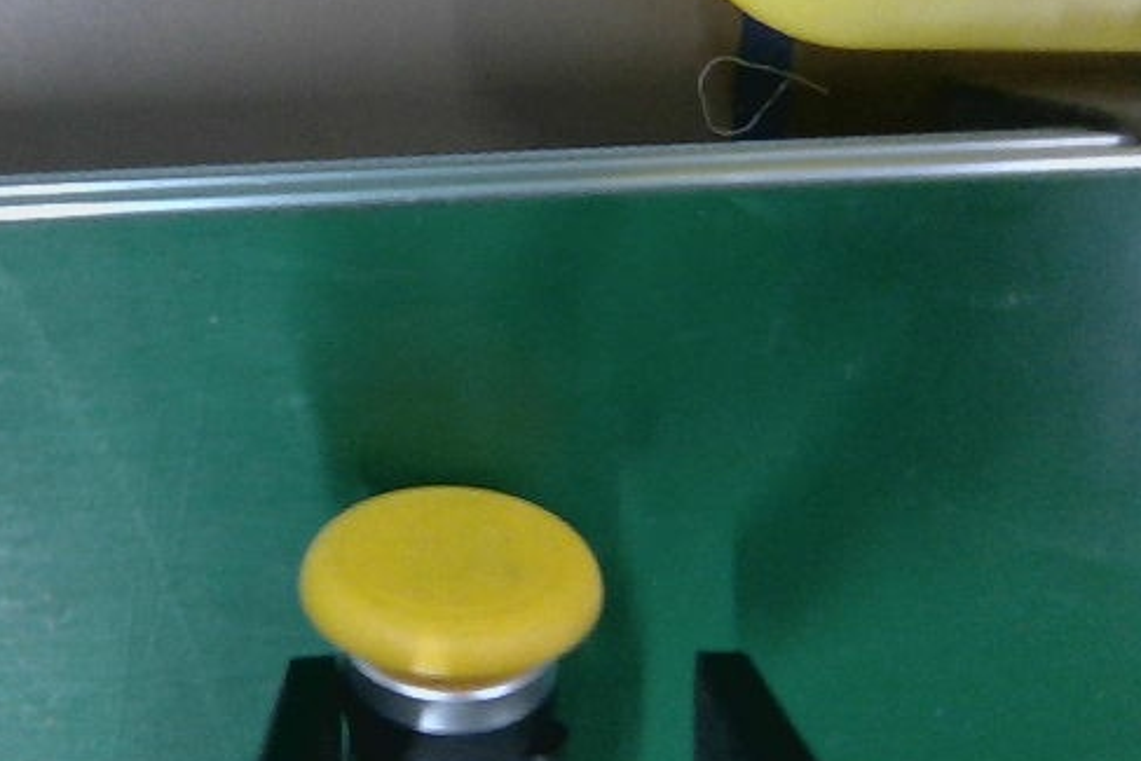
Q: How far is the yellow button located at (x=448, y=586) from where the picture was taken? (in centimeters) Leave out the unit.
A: 13.8
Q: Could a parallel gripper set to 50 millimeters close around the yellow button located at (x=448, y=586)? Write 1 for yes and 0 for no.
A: 1
